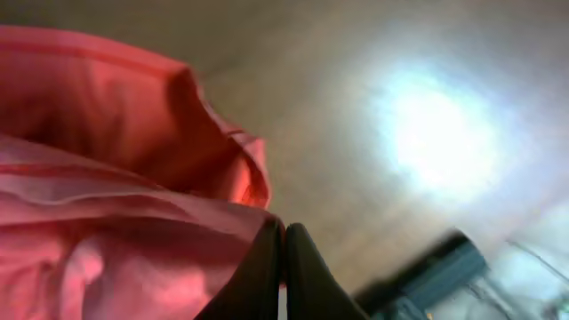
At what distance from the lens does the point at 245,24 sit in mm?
242

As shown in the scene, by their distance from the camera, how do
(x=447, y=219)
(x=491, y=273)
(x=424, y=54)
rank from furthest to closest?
1. (x=491, y=273)
2. (x=447, y=219)
3. (x=424, y=54)

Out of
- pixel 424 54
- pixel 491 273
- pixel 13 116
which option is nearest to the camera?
pixel 13 116

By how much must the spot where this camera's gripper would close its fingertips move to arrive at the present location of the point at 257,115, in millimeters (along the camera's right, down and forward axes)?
(-23, -76, 175)

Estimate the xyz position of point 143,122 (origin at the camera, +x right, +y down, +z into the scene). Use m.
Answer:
(-0.122, -0.032, 0.253)

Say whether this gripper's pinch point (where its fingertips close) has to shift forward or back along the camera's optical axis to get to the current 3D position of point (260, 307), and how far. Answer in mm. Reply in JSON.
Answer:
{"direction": "back", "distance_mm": 38}

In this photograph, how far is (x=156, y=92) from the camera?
0.249 metres

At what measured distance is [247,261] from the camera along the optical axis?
72mm

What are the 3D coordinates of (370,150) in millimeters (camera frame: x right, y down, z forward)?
(91, -9, 298)

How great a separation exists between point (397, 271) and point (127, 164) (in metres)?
0.331

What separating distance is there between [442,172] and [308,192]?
6.00 inches

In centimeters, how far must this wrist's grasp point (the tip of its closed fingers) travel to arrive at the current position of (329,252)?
26.0

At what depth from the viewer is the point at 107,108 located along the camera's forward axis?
0.796 ft

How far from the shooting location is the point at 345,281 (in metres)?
0.355

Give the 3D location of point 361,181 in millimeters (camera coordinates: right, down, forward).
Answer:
(85, 24, 310)

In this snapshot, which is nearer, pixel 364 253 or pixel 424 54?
pixel 424 54

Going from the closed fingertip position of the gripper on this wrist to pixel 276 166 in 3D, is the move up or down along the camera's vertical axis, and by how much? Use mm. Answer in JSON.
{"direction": "up", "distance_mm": 27}

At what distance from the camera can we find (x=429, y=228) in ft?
1.129

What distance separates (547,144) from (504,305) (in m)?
0.240

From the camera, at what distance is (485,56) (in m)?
0.279

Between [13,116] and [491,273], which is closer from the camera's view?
[13,116]

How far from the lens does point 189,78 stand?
250 millimetres

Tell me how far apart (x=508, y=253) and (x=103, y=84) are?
19.78 inches

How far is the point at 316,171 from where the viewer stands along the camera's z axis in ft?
0.977

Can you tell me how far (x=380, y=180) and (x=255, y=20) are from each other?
0.203 meters

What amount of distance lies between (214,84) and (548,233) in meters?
0.453

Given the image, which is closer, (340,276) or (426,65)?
(426,65)
